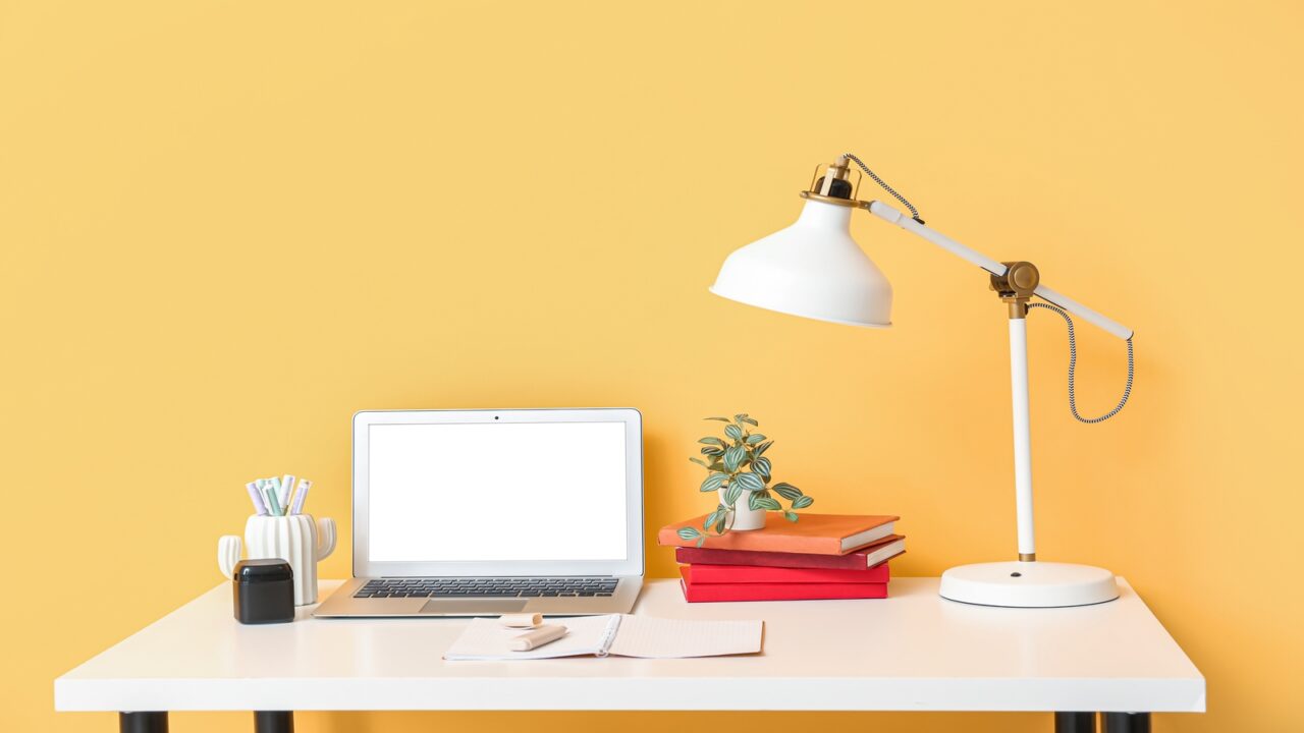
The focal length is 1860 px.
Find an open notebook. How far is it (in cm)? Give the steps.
Location: (613, 638)
Edges: (448, 649), (759, 635)
Span in pixels = √((759 − 448)² + (649 − 635)²) = 311 px
Real span ≈ 29.6 cm
Distance = focal length × real span / span in pixels = 1860 × 29.6 / 311 = 177.0 cm
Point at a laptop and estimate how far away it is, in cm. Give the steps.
Location: (496, 513)
Edges: (355, 525), (642, 500)
Span in pixels = √((642 − 355)² + (525 − 500)²) = 288 px
Real span ≈ 32.3 cm
Distance = focal length × real span / span in pixels = 1860 × 32.3 / 288 = 208.6 cm
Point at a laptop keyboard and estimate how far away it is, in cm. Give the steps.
Location: (484, 585)
Edges: (354, 594), (614, 585)
Span in pixels = √((614 − 354)² + (594 − 585)²) = 260 px
Real span ≈ 28.2 cm
Distance = focal length × real span / span in pixels = 1860 × 28.2 / 260 = 201.7 cm
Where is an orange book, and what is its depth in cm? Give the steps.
Location: (792, 534)
Edges: (656, 538), (890, 529)
Span in pixels = √((890 − 656)² + (538 − 529)²) = 234 px
Real span ≈ 24.6 cm
Distance = focal length × real span / span in pixels = 1860 × 24.6 / 234 = 195.5 cm
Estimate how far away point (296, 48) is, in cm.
219.0
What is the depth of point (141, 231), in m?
2.208
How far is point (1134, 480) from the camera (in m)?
2.105
